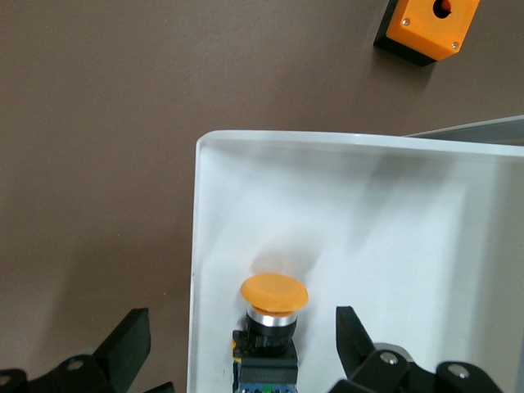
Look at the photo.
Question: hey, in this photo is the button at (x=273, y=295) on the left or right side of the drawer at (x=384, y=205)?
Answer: Left.

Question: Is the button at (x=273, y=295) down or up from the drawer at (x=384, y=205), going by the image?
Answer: Down.

